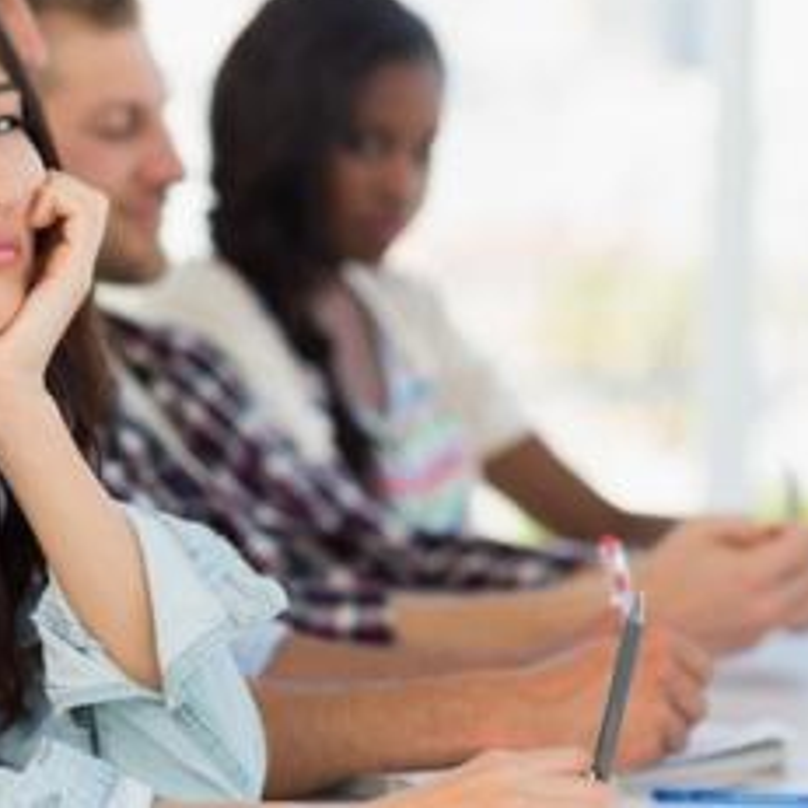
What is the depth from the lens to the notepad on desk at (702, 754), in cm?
367.3
